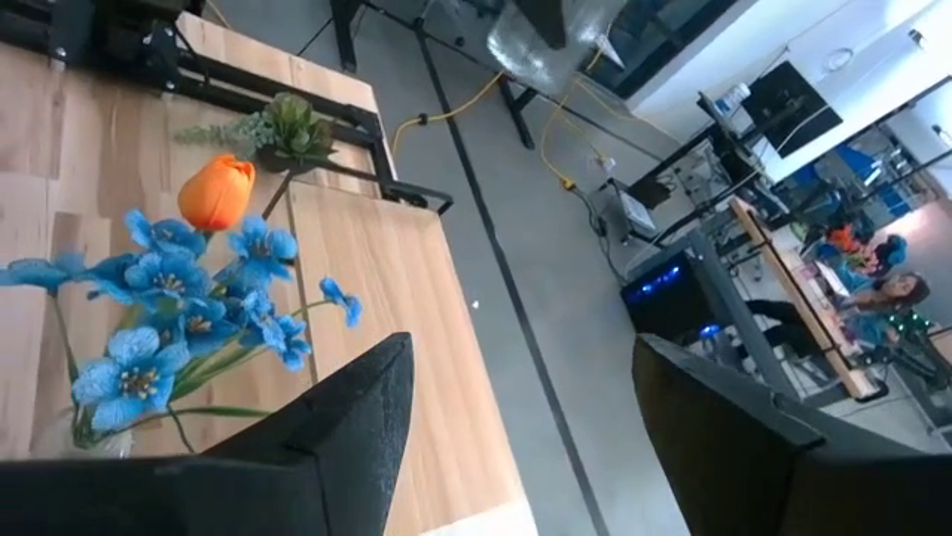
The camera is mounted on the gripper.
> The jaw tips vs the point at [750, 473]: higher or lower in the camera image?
Higher
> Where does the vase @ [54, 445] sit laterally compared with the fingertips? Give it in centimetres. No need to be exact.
Left by 28 centimetres
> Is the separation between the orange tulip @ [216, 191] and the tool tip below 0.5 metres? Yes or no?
Yes
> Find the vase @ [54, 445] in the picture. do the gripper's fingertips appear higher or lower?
Higher
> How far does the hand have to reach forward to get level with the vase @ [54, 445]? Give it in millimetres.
~144 millimetres
